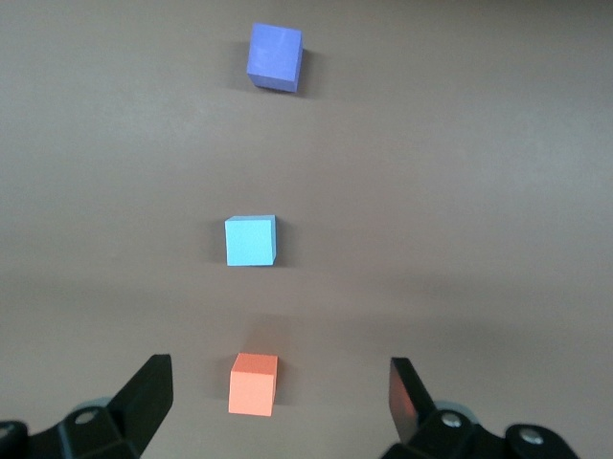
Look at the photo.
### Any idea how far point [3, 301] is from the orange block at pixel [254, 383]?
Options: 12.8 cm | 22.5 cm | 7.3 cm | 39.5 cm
39.5 cm

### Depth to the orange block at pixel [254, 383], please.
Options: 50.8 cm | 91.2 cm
50.8 cm

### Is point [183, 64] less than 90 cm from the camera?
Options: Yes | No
Yes

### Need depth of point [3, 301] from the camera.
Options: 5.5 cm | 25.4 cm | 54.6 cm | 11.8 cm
54.6 cm

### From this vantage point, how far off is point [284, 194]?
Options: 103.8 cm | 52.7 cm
52.7 cm

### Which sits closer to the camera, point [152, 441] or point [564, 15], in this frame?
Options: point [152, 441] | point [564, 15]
point [564, 15]

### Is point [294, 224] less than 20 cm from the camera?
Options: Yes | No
No

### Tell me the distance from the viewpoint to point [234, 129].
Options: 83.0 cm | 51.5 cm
51.5 cm

